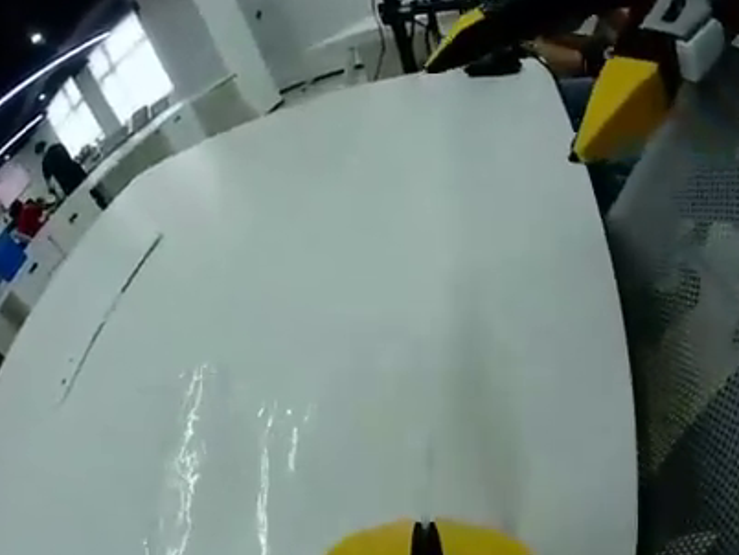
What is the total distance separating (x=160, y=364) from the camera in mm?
329

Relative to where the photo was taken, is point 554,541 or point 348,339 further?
point 348,339

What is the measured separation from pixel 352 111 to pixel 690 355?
0.62 meters

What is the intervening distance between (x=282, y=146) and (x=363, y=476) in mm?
567

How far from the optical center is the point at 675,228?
7.21 inches

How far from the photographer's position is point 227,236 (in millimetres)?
454

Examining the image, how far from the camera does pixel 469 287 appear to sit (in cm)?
25.9

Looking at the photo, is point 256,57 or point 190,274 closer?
point 190,274

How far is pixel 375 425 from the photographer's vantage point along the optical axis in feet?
0.69

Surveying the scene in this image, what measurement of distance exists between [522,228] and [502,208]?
0.03m

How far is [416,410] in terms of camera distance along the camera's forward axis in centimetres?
20.7

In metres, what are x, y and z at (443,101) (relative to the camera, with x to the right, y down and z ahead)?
(0.101, -0.266, 0.539)

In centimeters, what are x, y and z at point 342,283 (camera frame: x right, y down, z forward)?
(-2.1, 0.5, 30.7)

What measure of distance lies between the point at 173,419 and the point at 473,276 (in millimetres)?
256

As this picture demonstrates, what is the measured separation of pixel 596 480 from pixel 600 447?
18 millimetres

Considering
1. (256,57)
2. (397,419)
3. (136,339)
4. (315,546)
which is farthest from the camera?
(256,57)

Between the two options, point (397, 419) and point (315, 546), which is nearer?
point (315, 546)

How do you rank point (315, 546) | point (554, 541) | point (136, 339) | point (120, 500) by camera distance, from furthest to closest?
point (136, 339)
point (120, 500)
point (315, 546)
point (554, 541)

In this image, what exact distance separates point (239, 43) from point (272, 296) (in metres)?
4.13

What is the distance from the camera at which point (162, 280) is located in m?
0.45

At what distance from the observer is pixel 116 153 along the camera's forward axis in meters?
2.70

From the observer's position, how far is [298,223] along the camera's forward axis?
0.40m

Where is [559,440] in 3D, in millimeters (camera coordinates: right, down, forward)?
(93, 79, 165)
